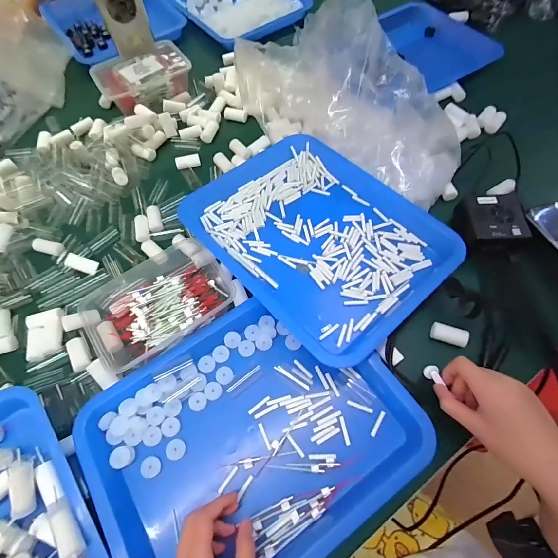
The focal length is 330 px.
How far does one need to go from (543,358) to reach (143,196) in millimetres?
615

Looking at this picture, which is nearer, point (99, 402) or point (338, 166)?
point (99, 402)

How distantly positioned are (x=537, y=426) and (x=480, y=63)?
659 mm

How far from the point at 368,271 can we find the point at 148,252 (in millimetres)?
317

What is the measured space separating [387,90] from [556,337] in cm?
38.7

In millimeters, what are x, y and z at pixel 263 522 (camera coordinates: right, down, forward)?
(-16, 250, 340)

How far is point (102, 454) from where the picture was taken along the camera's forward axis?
364 millimetres

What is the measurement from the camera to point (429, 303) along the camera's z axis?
0.432 m

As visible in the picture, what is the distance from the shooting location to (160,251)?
49.1cm

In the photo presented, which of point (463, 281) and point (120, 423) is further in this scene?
point (463, 281)

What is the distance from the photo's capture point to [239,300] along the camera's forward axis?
1.486ft

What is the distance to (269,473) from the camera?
14.21 inches

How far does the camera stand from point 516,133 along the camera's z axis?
97.7 centimetres

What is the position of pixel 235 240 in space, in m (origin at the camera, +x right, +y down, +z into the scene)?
(-0.062, -0.055, 0.471)

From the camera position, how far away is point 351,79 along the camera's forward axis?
1.587ft

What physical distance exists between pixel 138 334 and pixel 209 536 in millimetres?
229

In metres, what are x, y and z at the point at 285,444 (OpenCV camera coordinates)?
(0.007, 0.186, 0.372)

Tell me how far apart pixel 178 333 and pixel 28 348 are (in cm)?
20.3

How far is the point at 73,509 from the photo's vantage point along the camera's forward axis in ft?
1.068

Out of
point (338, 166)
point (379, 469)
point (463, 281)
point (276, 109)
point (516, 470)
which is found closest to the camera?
point (516, 470)

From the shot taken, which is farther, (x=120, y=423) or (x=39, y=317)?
(x=39, y=317)

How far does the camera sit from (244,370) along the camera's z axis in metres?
0.413

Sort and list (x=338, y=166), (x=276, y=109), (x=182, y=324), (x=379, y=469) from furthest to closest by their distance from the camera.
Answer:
(x=276, y=109)
(x=338, y=166)
(x=182, y=324)
(x=379, y=469)
